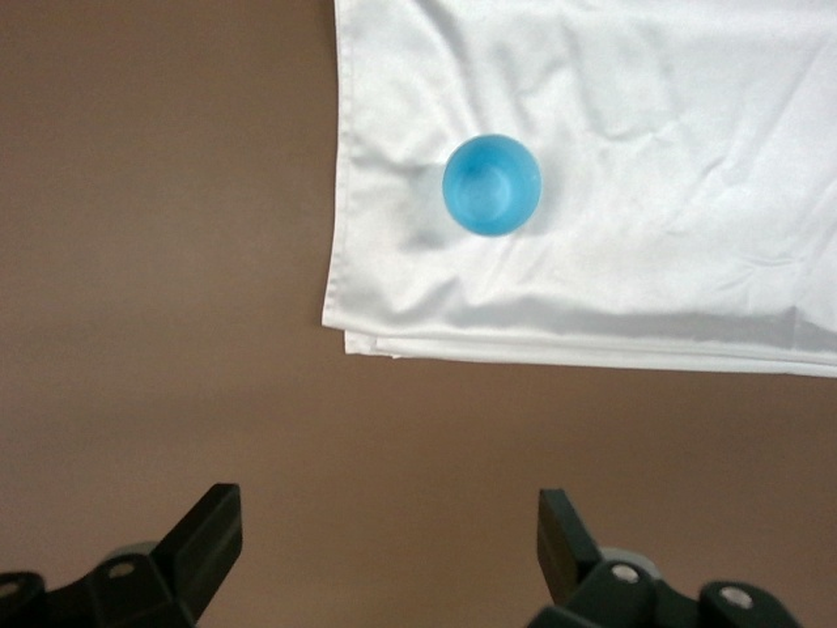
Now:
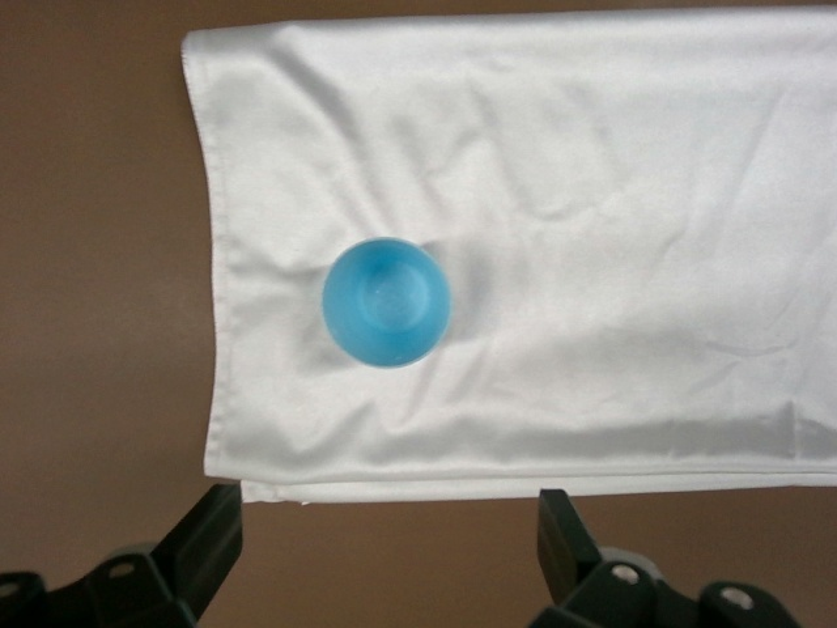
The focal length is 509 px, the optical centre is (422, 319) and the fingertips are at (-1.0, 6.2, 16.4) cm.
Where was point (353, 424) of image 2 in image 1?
[441, 294]
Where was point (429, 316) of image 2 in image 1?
[513, 209]
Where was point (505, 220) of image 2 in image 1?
[578, 137]
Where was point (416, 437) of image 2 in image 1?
[491, 309]
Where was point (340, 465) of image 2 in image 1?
[429, 324]
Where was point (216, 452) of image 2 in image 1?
[332, 306]
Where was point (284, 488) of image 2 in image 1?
[382, 340]
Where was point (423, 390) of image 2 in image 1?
[498, 272]
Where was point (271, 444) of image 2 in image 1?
[374, 304]
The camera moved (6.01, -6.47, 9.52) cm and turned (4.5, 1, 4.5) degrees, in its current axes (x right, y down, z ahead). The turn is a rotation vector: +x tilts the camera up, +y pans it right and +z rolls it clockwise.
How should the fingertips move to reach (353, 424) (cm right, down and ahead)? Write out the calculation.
Same point in image 1: (441, 294)
Lens distortion: small
Without the rotation = (441, 294) rotated by (-4.5, -1, -4.5) degrees = (432, 333)
Shift in y = 333 - 424 = -91 px
Pixels from centre = 333 - 319 = 14 px
Depth = (focal length * move down - pixels from centre * move ahead) / shift = (509 * (-6.47) - 14 * 9.52) / (-91) = (-3293.23 - 133.28) / (-91) = -3426.51 / (-91) = 37.7 cm
Right of the camera = (x - centre x) * depth / focal length = (353 - 422) * 37.7 / 509 = -5.1 cm
Down from the camera = (y - centre y) * depth / focal length = (424 - 319) * 37.7 / 509 = 7.8 cm
From the fingertips = (right, down, depth) - fingertips = (-5.1, 7.8, 37.7) - (-1.0, 6.2, 16.4) = (-4.1, 1.6, 21.3) cm
Is that point where the fingertips would close? no
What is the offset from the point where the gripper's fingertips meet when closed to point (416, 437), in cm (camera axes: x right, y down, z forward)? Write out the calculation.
Same point in image 1: (491, 309)
Lens distortion: small
Without the rotation = (491, 309) rotated by (-4.5, -1, -4.5) degrees = (483, 344)
Shift in y = 344 - 437 = -93 px
Pixels from centre = 344 - 319 = 25 px
Depth = (focal length * move down - pixels from centre * move ahead) / shift = (509 * (-6.47) - 25 * 9.52) / (-93) = (-3293.23 - 238) / (-93) = -3531.23 / (-93) = 38.0 cm
Right of the camera = (x - centre x) * depth / focal length = (416 - 422) * 38.0 / 509 = -0.4 cm
Down from the camera = (y - centre y) * depth / focal length = (437 - 319) * 38.0 / 509 = 8.8 cm
From the fingertips = (right, down, depth) - fingertips = (-0.4, 8.8, 38.0) - (-1.0, 6.2, 16.4) = (0.6, 2.6, 21.6) cm
Is that point where the fingertips would close? no
